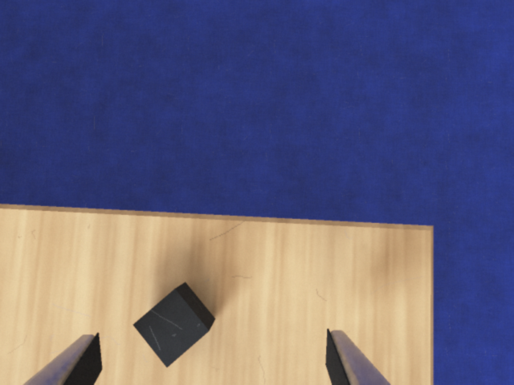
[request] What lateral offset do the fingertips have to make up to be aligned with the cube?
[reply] 1.4 centimetres to the left
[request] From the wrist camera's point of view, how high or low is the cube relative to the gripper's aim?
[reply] 0.5 centimetres up
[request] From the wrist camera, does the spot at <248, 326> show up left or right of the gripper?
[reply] Right
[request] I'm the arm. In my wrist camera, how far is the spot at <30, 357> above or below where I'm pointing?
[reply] 1.7 centimetres down
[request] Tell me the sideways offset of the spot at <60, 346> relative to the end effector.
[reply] 6.1 centimetres to the left
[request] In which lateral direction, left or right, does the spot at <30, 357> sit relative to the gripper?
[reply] Left
